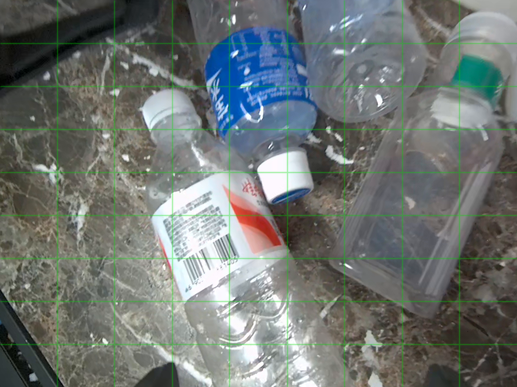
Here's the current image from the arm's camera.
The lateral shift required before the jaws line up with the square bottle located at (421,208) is 6 cm to the right.
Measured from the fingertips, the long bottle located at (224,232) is 8 cm away.
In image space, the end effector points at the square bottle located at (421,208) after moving up.
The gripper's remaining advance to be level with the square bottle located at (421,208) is 7 cm.
